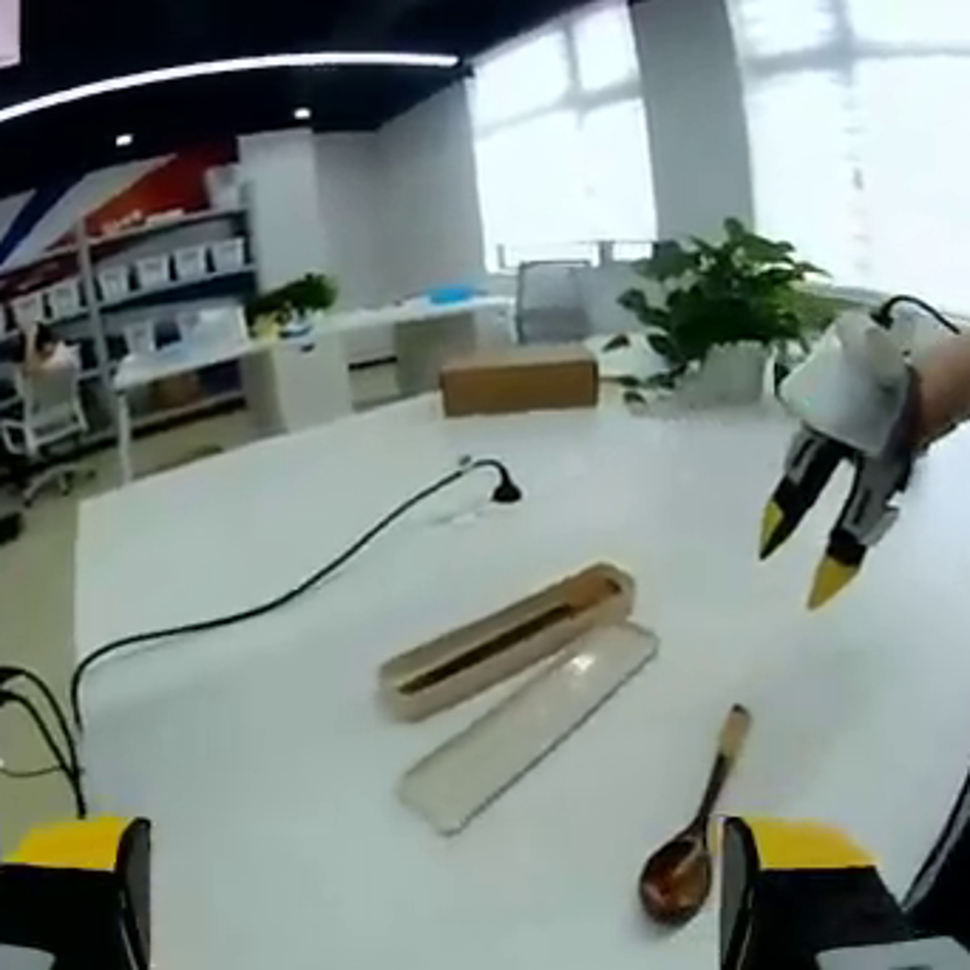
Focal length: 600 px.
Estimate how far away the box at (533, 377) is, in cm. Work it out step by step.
Physical size ≈ 30.0 cm
Edges: (440, 385), (596, 373)
Size in the image = sqrt((596 - 440)^2 + (385 - 373)^2) = 156 px
Depth = focal length * physical size / size in the image = 600 * 30.0 / 156 = 115.4 cm
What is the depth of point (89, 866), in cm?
7.9
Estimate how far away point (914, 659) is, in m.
0.399
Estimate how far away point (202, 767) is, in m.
0.395
